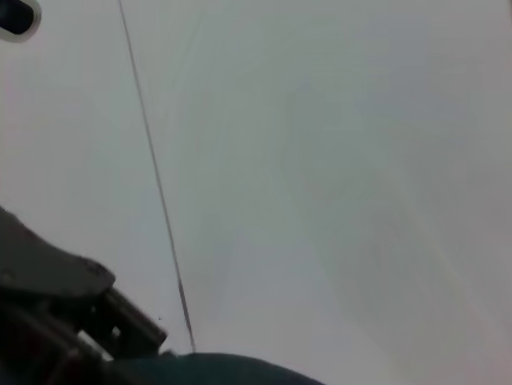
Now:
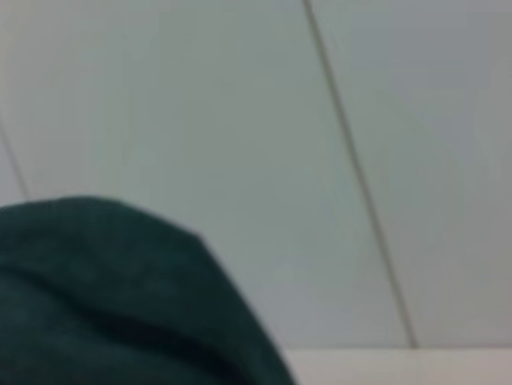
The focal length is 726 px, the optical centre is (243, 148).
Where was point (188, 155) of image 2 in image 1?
[363, 275]
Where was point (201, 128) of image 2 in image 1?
[384, 248]
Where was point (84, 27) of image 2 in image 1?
[269, 116]
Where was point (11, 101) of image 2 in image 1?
[178, 177]
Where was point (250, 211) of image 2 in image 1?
[430, 355]
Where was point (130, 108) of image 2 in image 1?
[305, 210]
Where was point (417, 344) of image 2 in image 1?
out of view
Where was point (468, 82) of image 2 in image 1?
out of view
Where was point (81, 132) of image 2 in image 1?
[245, 224]
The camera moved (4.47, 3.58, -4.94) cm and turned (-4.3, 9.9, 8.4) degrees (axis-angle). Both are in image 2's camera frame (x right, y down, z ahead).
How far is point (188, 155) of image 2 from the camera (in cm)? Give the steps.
In image 1: (363, 275)
Lens distortion: small
Corrected for the turn = (363, 275) rotated by (4.3, -9.9, -8.4) degrees = (249, 209)
Parallax in x = 249 - 188 = 61 px
Pixels from centre = 249 - 243 = 6 px
Depth = (focal length * move right - pixels from centre * move ahead) / parallax = (726 * 4.47 - 6 * (-4.94)) / 61 = (3245.22 - (-29.64)) / 61 = 3274.86 / 61 = 53.7 cm
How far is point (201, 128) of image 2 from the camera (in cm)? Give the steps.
In image 1: (384, 248)
Lens distortion: small
Corrected for the turn = (384, 248) rotated by (4.3, -9.9, -8.4) degrees = (265, 180)
Parallax in x = 265 - 201 = 64 px
Pixels from centre = 265 - 243 = 22 px
Depth = (focal length * move right - pixels from centre * move ahead) / parallax = (726 * 4.47 - 22 * (-4.94)) / 64 = (3245.22 - (-108.68)) / 64 = 3353.9 / 64 = 52.4 cm
